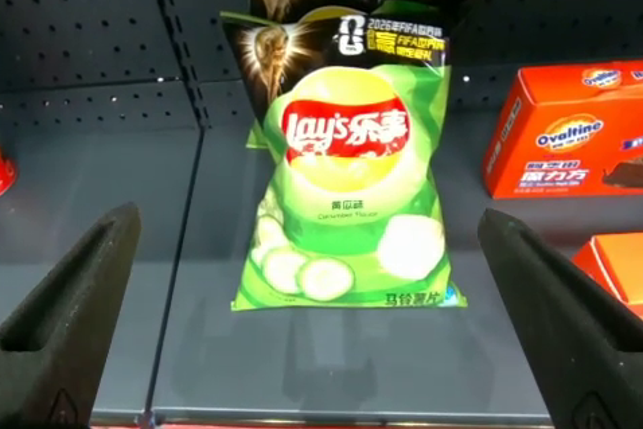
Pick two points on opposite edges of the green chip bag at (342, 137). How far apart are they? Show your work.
Physical size ≈ 18.6 cm
Opposite edges: (339, 18), (348, 305)
Size in the image = √((348 − 339)² + (305 − 18)²) = 287 px
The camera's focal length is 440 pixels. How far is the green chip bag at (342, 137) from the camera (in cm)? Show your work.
Distance = focal length × physical size ÷ size in the image = 440 × 18.6 ÷ 287 = 28.5 cm
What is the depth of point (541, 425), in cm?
27.7
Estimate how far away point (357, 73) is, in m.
0.26
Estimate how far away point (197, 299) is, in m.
0.35
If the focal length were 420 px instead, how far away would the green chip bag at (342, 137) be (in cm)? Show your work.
Distance = focal length × physical size ÷ size in the image = 420 × 18.6 ÷ 287 = 27.2 cm
